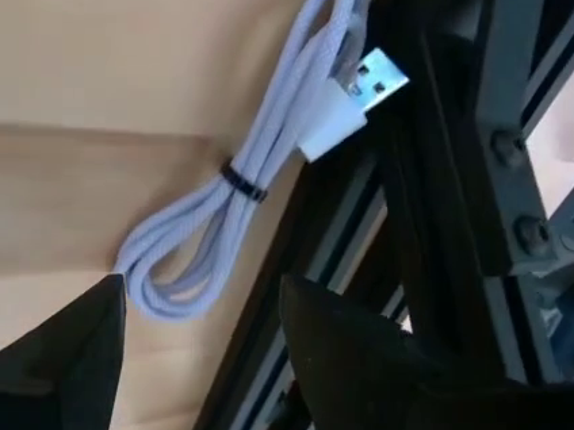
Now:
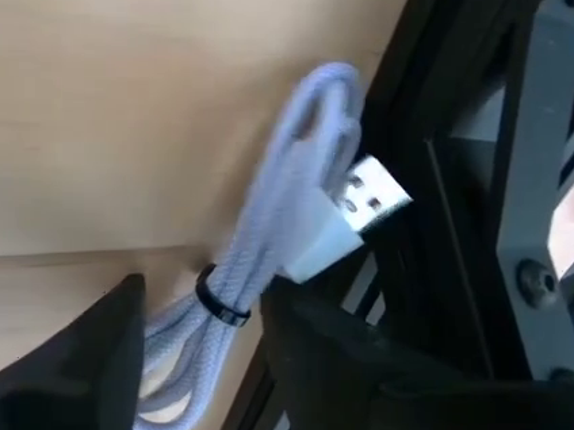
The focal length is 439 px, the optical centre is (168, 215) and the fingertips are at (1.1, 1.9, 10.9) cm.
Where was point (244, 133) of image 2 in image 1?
[265, 35]
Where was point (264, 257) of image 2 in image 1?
[283, 135]
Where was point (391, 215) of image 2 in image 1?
[392, 95]
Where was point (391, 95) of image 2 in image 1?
out of view
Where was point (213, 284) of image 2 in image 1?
[237, 161]
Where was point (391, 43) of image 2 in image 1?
out of view
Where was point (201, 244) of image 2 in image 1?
[225, 136]
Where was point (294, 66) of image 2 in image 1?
out of view
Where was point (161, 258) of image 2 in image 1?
[188, 151]
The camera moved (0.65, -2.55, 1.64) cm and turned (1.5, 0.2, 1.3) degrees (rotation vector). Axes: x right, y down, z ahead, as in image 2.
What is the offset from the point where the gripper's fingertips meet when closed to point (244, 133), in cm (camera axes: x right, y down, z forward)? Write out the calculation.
In image 1: (265, 35)
Lens distortion: small
With the camera's turn undone = (265, 35) rotated by (-1.5, -0.2, -1.3) degrees = (258, 46)
Parallax in y = 46 - 133 = -87 px
Pixels from centre = 46 - 215 = -169 px
Depth = (focal length · move down - pixels from centre · move ahead) / parallax = (439 · (-2.55) - (-169) · 1.64) / (-87) = (-1119.45 - (-277.16)) / (-87) = -842.29 / (-87) = 9.7 cm
Right of the camera = (x - centre x) · depth / focal length = (244 - 168) · 9.7 / 439 = 1.7 cm
Down from the camera = (y - centre y) · depth / focal length = (133 - 215) · 9.7 / 439 = -1.8 cm
Offset = (right, down, depth) - fingertips = (1.7, -1.8, 9.7) - (1.1, 1.9, 10.9) = (0.6, -3.7, -1.2) cm
If I closed now, would that point be between the fingertips? no
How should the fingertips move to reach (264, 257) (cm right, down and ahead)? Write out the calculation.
In image 1: (283, 135)
Lens distortion: small
With the camera's turn undone = (283, 135) rotated by (-1.5, -0.2, -1.3) degrees = (279, 144)
Parallax in y = 144 - 257 = -113 px
Pixels from centre = 144 - 215 = -71 px
Depth = (focal length · move down - pixels from centre · move ahead) / parallax = (439 · (-2.55) - (-71) · 1.64) / (-113) = (-1119.45 - (-116.44)) / (-113) = -1003.01 / (-113) = 8.9 cm
Right of the camera = (x - centre x) · depth / focal length = (264 - 168) · 8.9 / 439 = 1.9 cm
Down from the camera = (y - centre y) · depth / focal length = (257 - 215) · 8.9 / 439 = 0.9 cm
Offset = (right, down, depth) - fingertips = (1.9, 0.9, 8.9) - (1.1, 1.9, 10.9) = (0.8, -1.0, -2.0) cm
If I closed now, would that point be between the fingertips? maybe
